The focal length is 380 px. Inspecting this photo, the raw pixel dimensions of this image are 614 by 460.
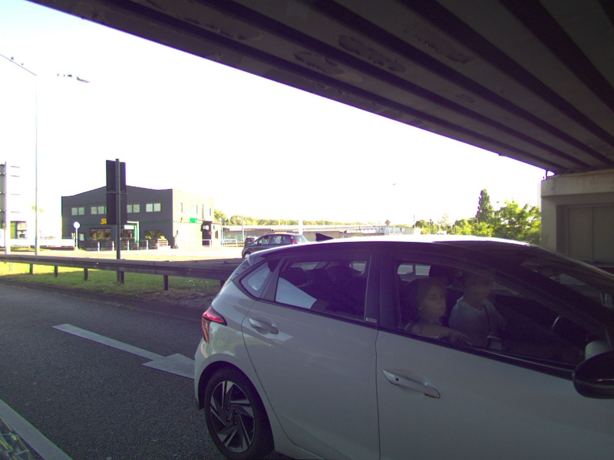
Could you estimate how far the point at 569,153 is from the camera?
17.7 metres

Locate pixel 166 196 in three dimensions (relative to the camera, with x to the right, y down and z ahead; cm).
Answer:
(-1764, -412, 4739)

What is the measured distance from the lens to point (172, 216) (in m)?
47.3

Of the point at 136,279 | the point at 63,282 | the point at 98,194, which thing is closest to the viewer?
the point at 63,282

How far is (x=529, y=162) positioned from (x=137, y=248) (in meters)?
40.3

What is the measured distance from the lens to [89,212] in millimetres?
50511

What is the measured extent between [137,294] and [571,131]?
1505 centimetres

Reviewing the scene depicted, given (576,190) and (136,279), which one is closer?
(136,279)

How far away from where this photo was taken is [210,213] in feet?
185

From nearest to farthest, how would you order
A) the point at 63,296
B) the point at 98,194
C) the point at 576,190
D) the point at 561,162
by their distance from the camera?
the point at 63,296 → the point at 561,162 → the point at 576,190 → the point at 98,194

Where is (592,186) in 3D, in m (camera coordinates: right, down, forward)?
(14.94, -2.22, 20.63)

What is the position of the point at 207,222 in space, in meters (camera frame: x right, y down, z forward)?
(-14.24, -1.00, 54.11)

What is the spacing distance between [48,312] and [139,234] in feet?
145

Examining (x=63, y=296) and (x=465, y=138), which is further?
(x=465, y=138)

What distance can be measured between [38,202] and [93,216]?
3541 centimetres

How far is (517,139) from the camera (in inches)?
586

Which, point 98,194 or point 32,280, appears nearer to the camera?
point 32,280

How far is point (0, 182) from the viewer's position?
20325 mm

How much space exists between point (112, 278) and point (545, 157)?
19.2 m

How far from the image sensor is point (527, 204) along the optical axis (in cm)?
4929

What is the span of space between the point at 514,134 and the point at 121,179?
47.4 ft

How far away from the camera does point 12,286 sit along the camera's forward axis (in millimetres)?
11683

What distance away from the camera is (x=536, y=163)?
774 inches
